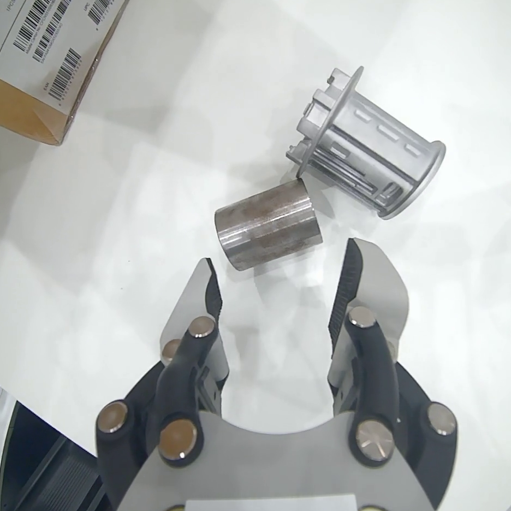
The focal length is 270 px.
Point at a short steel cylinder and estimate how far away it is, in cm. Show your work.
Position in the image: (271, 224)
Edge pixels: (220, 243), (313, 209)
Size in the image = √((313 - 220)² + (243 - 209)²) = 99 px
Physical size ≈ 5.1 cm
Depth = focal length × physical size / size in the image = 270 × 5.1 / 99 = 13.9 cm
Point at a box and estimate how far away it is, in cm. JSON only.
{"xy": [30, 28], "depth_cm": 13.1}
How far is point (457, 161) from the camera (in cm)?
15.7
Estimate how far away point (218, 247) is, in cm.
17.6
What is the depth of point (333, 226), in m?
0.167
